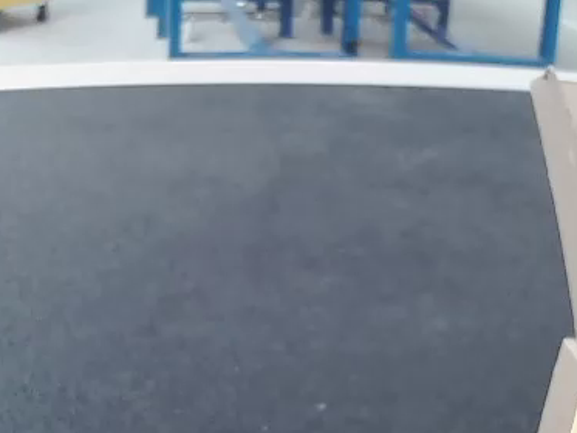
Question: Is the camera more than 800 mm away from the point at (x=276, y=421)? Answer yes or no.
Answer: no

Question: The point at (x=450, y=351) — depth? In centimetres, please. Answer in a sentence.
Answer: In camera coordinates, the point at (x=450, y=351) has a depth of 46.0 cm.

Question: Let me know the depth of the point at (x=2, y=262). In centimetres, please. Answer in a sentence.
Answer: Looking through the camera, the point at (x=2, y=262) is about 51.1 cm away.

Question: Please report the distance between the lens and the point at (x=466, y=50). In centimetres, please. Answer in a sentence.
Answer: The camera is separated from the point at (x=466, y=50) by 282.0 cm.

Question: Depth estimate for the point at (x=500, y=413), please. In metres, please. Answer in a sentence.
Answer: The depth of the point at (x=500, y=413) is 0.413 m.

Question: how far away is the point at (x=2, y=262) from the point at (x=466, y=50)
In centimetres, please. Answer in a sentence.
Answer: The vector from the point at (x=466, y=50) to the point at (x=2, y=262) has a length of 251.3 cm.

